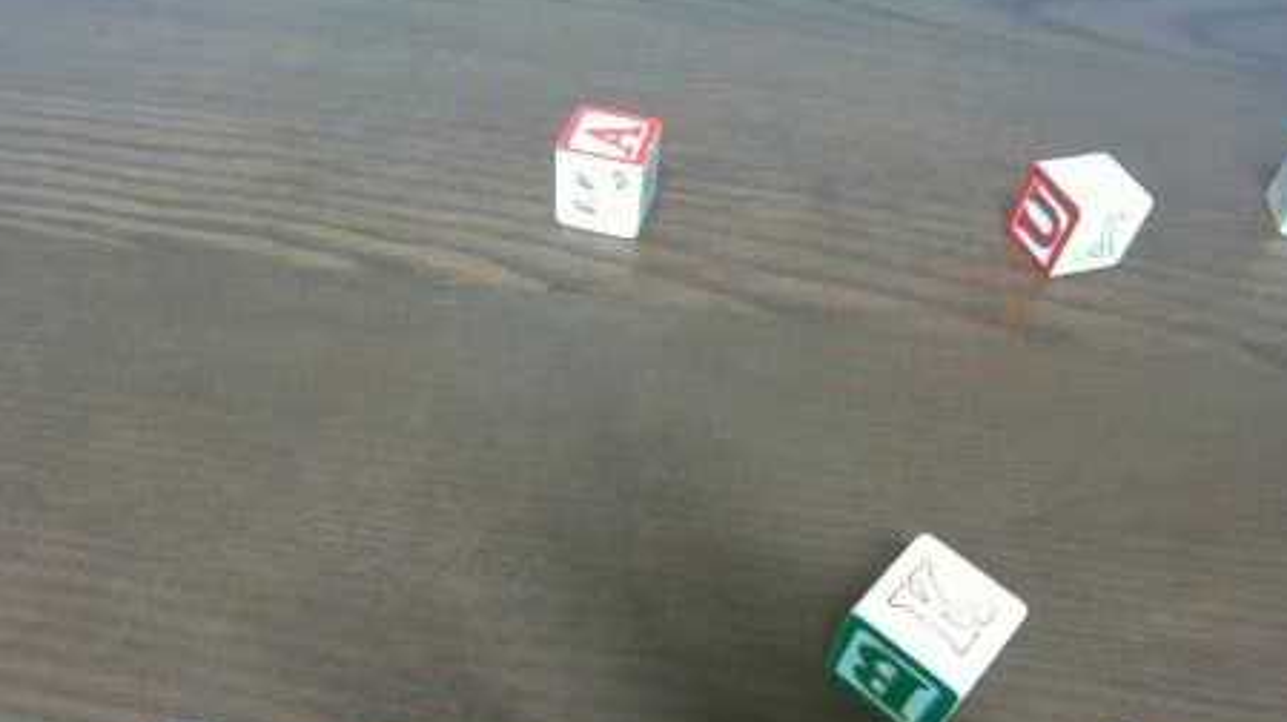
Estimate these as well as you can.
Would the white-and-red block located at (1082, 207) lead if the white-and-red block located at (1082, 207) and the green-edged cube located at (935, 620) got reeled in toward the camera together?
no

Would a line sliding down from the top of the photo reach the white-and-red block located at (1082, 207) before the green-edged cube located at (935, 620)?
yes

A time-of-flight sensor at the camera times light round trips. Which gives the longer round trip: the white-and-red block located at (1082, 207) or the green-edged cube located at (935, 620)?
the white-and-red block

